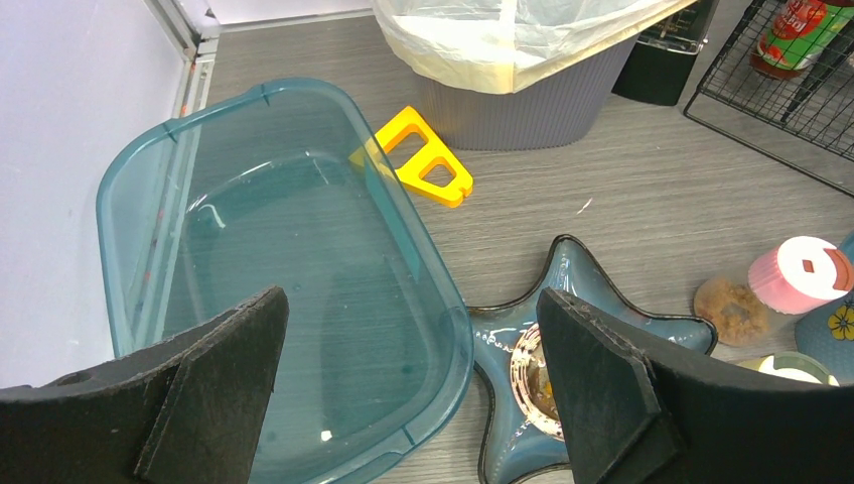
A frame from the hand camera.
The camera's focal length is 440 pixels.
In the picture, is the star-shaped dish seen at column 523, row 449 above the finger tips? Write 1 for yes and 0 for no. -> 0
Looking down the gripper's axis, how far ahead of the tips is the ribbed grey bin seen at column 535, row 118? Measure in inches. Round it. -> 11
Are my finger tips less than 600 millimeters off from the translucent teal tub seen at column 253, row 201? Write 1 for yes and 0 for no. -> 1
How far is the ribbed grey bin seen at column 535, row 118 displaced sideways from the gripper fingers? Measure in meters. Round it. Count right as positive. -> +0.11
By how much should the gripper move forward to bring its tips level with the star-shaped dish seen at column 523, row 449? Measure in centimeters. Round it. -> 1
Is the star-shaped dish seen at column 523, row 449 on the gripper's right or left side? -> right
